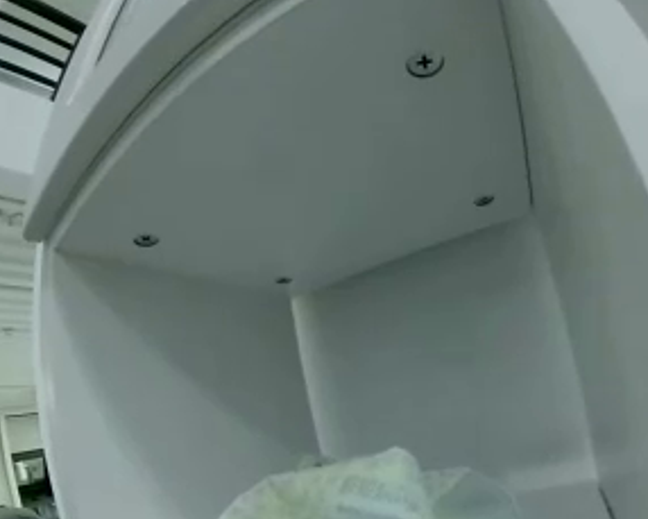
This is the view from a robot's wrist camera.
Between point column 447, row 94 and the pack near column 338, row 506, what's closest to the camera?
pack near column 338, row 506
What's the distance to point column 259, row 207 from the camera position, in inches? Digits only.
8.8
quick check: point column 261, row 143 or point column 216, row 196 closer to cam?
point column 261, row 143
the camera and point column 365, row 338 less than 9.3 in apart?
No
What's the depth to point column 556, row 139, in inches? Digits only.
4.0
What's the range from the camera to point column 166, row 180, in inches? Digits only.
7.3
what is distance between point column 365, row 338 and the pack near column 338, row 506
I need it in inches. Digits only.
8.6
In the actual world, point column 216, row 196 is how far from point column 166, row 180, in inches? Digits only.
1.1
